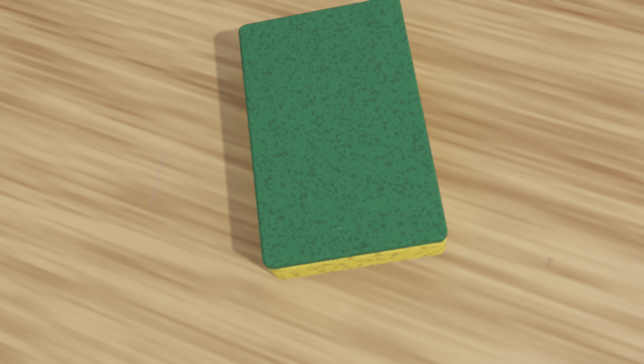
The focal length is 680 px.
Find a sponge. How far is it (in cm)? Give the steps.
Pixel: (339, 141)
Edge pixels: (316, 11), (358, 267)
Apparent size = √((358 - 316)² + (267 - 11)²) = 259 px
Physical size ≈ 10.1 cm
Depth = focal length × physical size / apparent size = 680 × 10.1 / 259 = 26.5 cm
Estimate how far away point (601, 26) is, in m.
0.275
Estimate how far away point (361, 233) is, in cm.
23.4
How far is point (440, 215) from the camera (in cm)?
23.3
